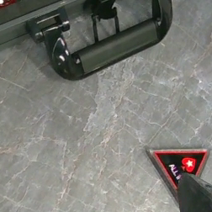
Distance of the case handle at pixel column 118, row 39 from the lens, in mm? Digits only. 363
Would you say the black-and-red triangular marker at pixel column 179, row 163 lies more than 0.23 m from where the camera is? yes
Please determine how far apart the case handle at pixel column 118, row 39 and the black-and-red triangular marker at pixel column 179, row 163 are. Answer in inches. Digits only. 5.4
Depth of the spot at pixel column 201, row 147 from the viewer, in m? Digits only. 0.386
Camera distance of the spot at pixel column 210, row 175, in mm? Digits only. 381
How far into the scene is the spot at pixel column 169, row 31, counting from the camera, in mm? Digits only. 410
